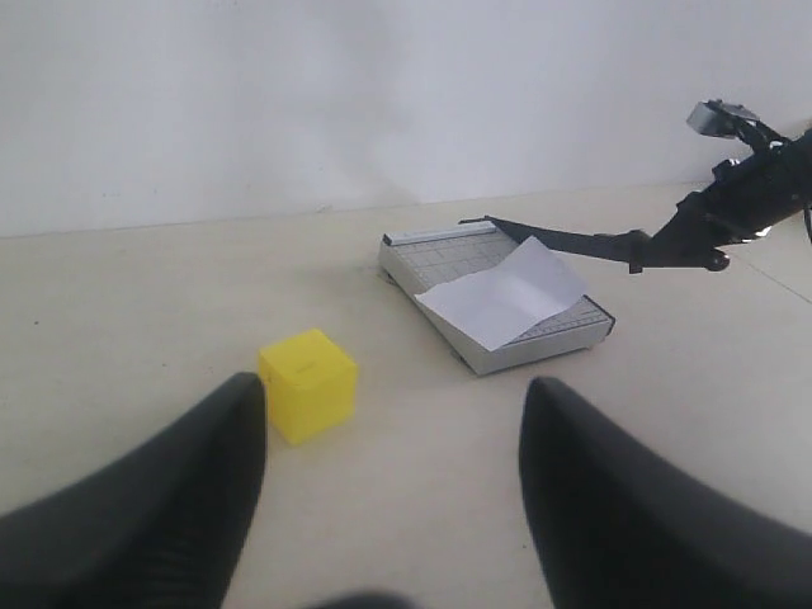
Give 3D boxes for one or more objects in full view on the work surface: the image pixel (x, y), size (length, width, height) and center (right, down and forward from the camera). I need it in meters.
1. yellow cube: [310, 383], [0.064, 0.063, 0.060], [-0.087, 0.074, 0.527] m

